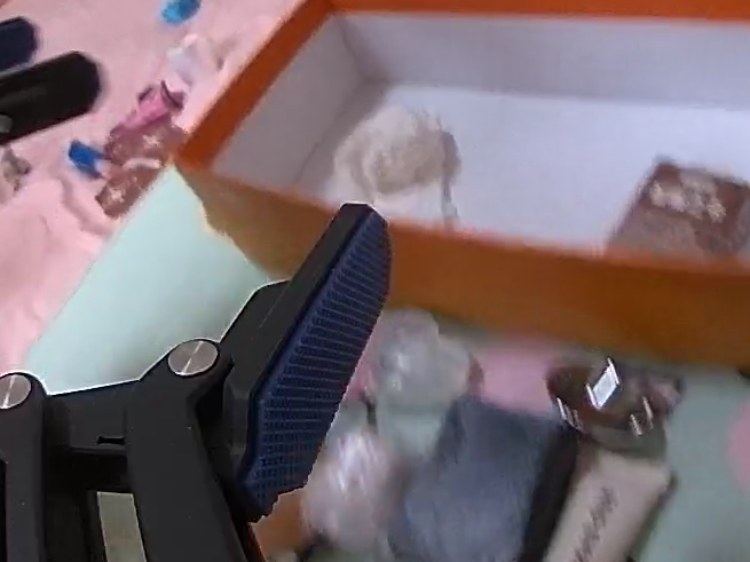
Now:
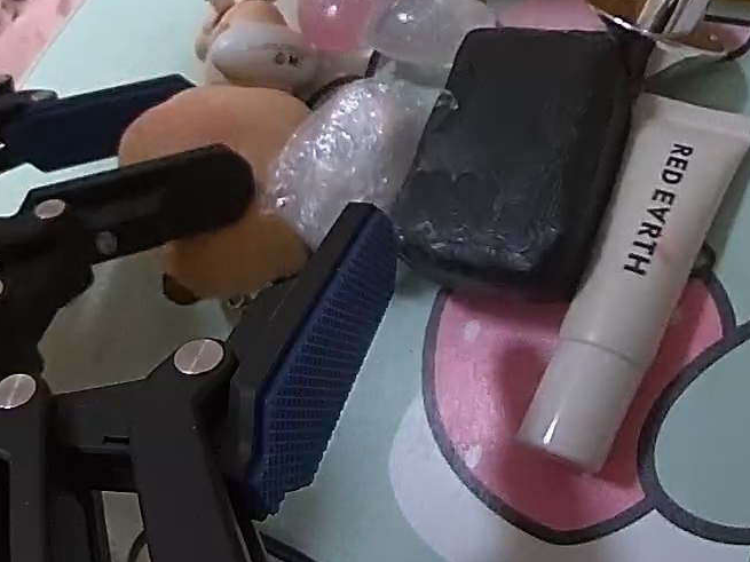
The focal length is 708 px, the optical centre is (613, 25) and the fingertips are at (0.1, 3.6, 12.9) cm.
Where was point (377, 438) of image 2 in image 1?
out of view
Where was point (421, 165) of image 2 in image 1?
[417, 499]
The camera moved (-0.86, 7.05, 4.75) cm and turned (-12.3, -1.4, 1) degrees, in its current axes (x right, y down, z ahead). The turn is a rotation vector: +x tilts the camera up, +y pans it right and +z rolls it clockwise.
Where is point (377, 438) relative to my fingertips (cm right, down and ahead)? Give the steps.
Match in image 1: out of view, so can't triangulate
Depth by eye ~ 12.7 cm
Right of the camera ~ -5.1 cm
Down from the camera ~ 8.9 cm
Offset = (right, down, depth) - fingertips = (-5.1, 8.9, 12.7) - (0.1, 3.6, 12.9) = (-5.2, 5.3, -0.2) cm
Between the fingers? no
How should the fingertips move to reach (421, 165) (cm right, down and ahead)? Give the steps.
Match in image 1: (417, 499)
Lens distortion: too large to triangulate
Depth by eye ~ 14.2 cm
Right of the camera ~ -4.0 cm
Down from the camera ~ 2.9 cm
Offset = (right, down, depth) - fingertips = (-4.0, 2.9, 14.2) - (0.1, 3.6, 12.9) = (-4.1, -0.7, 1.3) cm
Between the fingers? maybe
